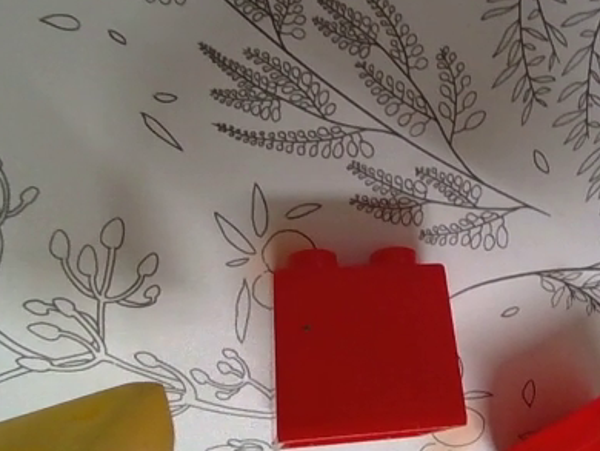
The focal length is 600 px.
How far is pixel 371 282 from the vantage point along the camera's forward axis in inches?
4.29

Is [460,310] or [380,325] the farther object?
[460,310]

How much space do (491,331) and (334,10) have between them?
7.6 centimetres

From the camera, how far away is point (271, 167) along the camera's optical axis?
0.375ft

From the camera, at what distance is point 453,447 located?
138 mm

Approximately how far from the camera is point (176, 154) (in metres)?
0.112

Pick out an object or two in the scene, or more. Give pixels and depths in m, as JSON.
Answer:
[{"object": "red lego", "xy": [365, 348], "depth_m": 0.104}]

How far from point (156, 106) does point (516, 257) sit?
78 mm

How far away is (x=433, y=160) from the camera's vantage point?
0.116 meters

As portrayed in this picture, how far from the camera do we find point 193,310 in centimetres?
12.2

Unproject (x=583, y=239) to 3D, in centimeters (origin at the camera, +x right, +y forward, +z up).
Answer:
(6.2, 12.4, -0.3)

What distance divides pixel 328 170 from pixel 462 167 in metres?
0.027

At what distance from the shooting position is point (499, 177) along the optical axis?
0.118 meters

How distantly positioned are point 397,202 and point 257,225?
0.091 ft

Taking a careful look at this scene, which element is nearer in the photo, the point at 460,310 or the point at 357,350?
the point at 357,350

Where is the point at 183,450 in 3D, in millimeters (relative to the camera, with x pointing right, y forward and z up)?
(-24, 132, -47)

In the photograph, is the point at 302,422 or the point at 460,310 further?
the point at 460,310

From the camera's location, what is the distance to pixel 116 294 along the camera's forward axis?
0.120m
